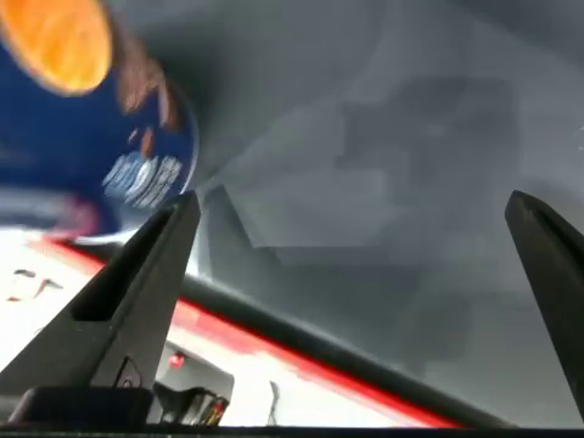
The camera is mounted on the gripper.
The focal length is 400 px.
<question>distance camera point column 534, row 88</question>
<answer>15.3 cm</answer>
<question>the depth at point column 195, row 335?</question>
<answer>15.1 cm</answer>
<question>Point column 276, row 133 is less than 27 cm from camera, true?</question>
<answer>yes</answer>
